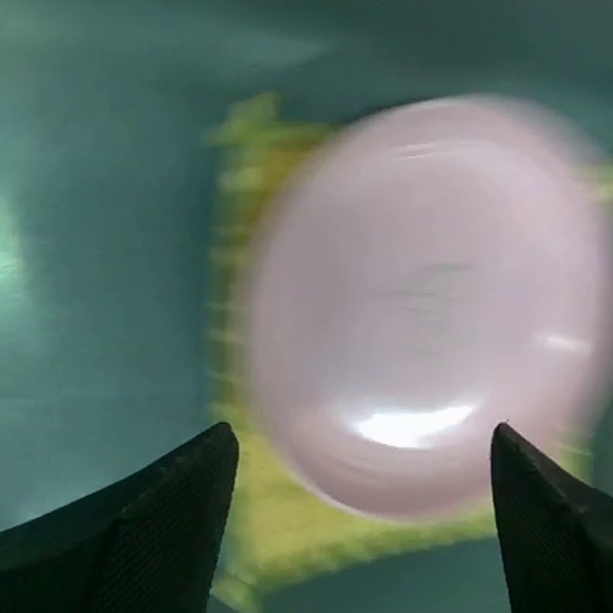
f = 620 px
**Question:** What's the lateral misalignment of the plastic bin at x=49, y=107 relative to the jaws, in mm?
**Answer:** It comes to 114 millimetres to the left.

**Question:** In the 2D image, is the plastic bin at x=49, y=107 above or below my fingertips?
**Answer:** The plastic bin at x=49, y=107 appears above the fingertips in the 2D image.

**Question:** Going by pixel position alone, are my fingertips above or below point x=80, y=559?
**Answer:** The fingertips appear above point x=80, y=559 in the image.

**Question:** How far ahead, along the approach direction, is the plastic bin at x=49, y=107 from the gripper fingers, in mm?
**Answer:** Around 124 millimetres forward.

